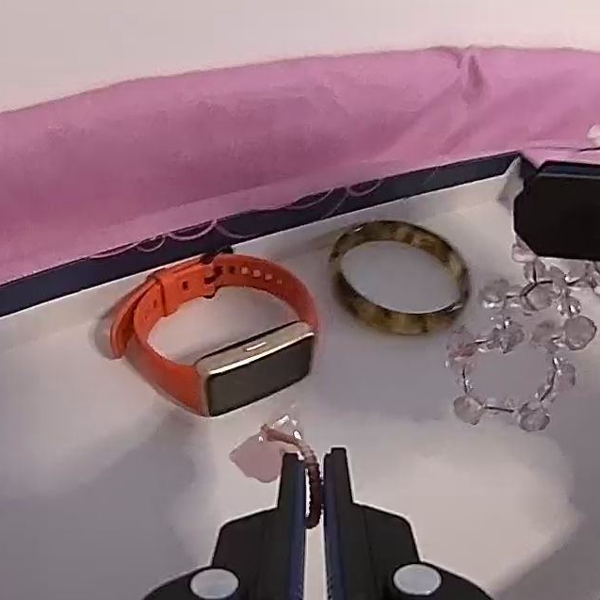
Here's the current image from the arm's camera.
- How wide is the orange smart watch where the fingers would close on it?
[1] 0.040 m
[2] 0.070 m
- [2] 0.070 m
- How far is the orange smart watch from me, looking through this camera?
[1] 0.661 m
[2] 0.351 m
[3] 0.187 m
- [3] 0.187 m
